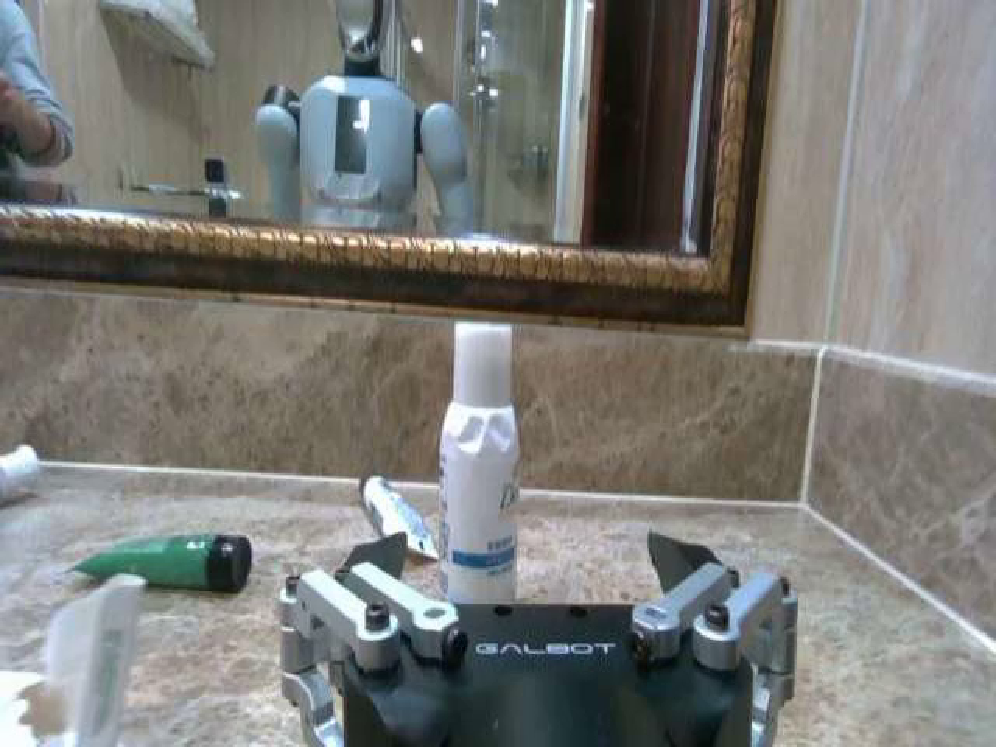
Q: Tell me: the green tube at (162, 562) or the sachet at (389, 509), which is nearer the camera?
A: green tube
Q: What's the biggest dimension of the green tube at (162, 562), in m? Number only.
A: 0.105
